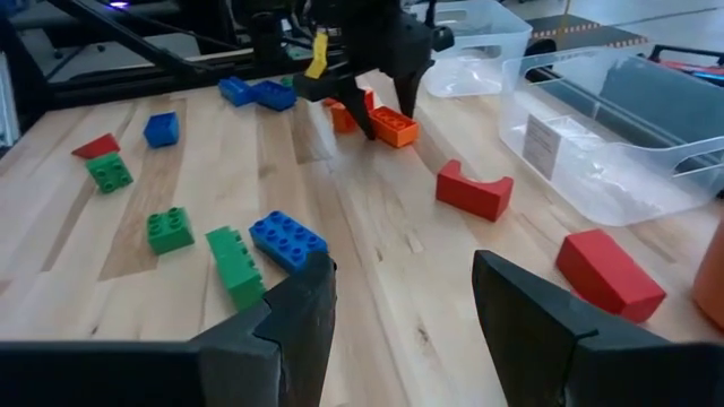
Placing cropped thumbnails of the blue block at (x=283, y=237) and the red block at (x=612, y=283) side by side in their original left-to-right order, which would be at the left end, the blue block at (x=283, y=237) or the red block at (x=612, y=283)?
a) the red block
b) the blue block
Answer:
b
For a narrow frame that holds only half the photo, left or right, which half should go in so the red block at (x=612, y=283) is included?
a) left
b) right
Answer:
b
